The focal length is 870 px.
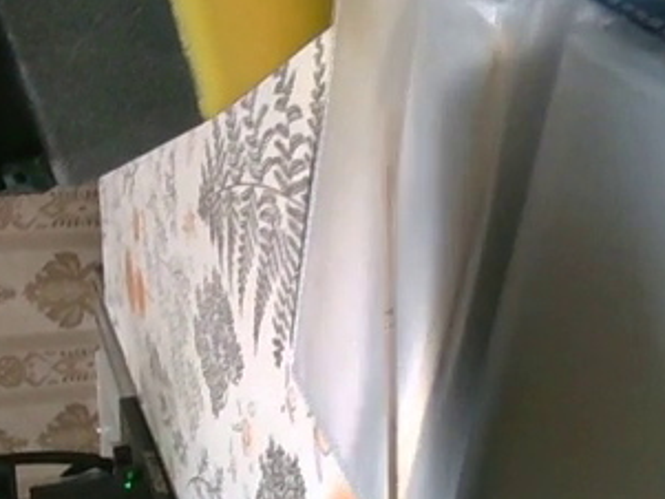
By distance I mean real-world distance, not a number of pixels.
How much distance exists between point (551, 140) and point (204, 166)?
0.737ft

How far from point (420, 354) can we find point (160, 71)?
0.07 m

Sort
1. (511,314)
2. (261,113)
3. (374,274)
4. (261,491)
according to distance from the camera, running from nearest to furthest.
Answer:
1. (511,314)
2. (374,274)
3. (261,113)
4. (261,491)

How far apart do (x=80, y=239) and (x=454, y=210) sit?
0.65m

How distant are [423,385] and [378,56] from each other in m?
0.05

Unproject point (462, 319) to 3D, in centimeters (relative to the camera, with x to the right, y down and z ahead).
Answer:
(1.9, 1.0, 12.2)

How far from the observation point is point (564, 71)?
0.10 metres

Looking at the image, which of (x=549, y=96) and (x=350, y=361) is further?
(x=350, y=361)

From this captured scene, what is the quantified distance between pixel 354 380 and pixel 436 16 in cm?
6.5

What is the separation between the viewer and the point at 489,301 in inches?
4.59

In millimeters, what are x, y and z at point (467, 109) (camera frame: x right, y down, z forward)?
(18, -18, 114)

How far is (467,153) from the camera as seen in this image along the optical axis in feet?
0.38

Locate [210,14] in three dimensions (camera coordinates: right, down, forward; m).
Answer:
(-0.020, -0.040, 0.151)

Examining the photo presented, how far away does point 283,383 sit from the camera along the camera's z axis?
0.24 metres

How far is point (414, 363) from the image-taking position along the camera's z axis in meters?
0.13

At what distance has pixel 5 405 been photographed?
0.74m

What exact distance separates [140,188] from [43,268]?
303mm

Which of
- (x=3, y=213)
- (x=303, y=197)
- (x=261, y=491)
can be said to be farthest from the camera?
(x=3, y=213)

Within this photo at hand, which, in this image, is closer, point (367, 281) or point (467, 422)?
point (467, 422)

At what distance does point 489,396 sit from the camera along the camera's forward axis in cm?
11.9

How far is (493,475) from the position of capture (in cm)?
11.8

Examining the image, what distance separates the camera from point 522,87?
0.343ft

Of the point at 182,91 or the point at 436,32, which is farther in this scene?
the point at 182,91
